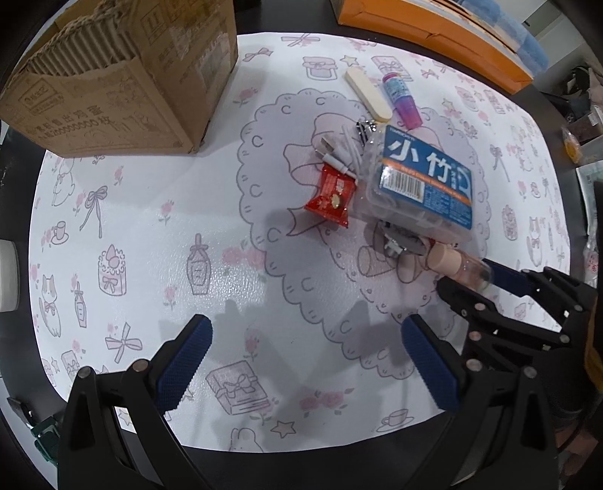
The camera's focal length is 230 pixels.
Prompt: What's the z-distance of pixel <468, 274> from the camera? Round it.
Response: 0.14m

Prompt: From the camera, how far is pixel <258, 333>? Round it.
Response: 0.14m

Prompt: Give me the range from the camera to pixel <365, 382>. Round it.
Response: 0.14m

Prompt: How far is pixel <216, 244> from me, looking through this camera? Round it.
Response: 0.14m

Prompt: Find the depth of pixel <389, 208>. Round it.
Response: 0.12m

Prompt: Estimate depth: pixel <328, 392>. Round it.
Response: 0.14m

Prompt: Give the depth of pixel <502, 278> relative to the camera. Round it.
Response: 0.13m

